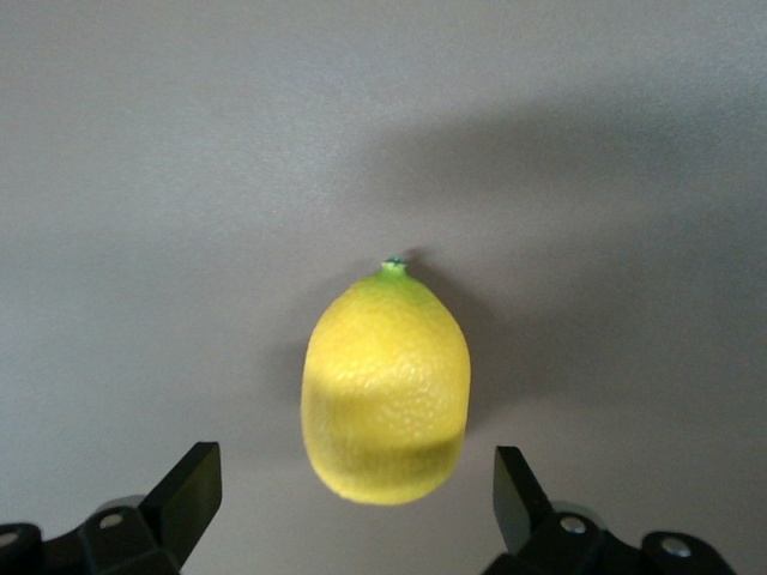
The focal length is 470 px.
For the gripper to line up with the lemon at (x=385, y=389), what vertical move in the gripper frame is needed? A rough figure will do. up by 3 centimetres
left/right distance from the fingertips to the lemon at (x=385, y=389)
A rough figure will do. right by 1 centimetre
